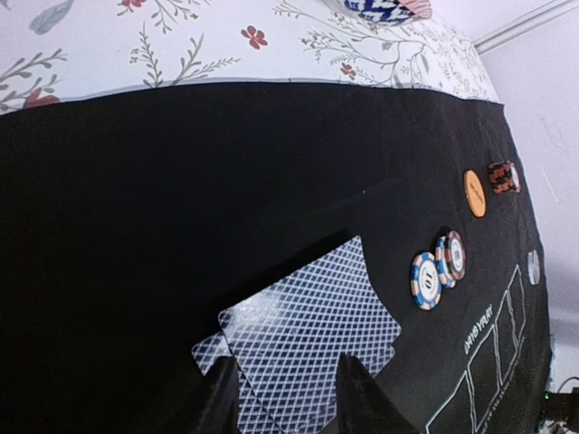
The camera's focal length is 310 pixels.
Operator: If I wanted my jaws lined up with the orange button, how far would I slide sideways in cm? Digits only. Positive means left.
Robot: -19.0
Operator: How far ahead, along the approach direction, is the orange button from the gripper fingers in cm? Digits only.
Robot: 19.8
